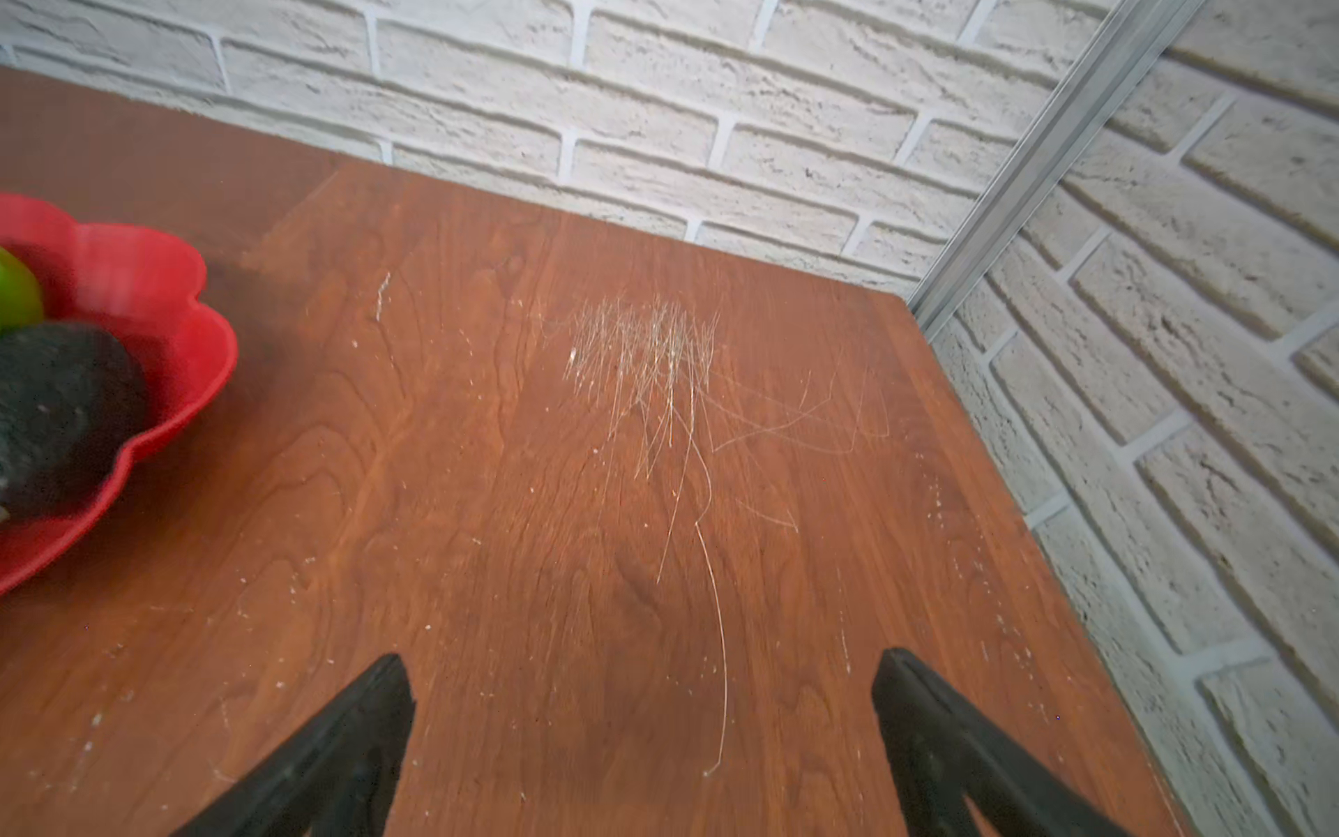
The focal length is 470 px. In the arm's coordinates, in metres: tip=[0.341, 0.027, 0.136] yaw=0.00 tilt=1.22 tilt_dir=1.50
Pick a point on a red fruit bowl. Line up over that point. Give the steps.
Red fruit bowl: at (123, 277)
Going straight down, the gripper lands at: (570, 777)
Error right in the picture ≈ -0.271 m
Error up in the picture ≈ 0.202 m
Picture right, in the arm's axes = (cos(yaw), sin(yaw)) = (cos(0.00), sin(0.00)) = (1.000, 0.000)
Picture up, in the arm's axes = (-sin(yaw), cos(yaw)) = (0.000, 1.000)
Move = error right × picture right + error up × picture up = -0.271 × (1.000, 0.000) + 0.202 × (0.000, 1.000) = (-0.271, 0.202) m
Goal = tip + move = (0.341, 0.027) + (-0.271, 0.202) = (0.070, 0.229) m
Length of the move = √((-0.271)² + 0.202²) = 0.338 m
Lined up to begin with (within 0.02 m)? 0.338 ≥ 0.02, so no
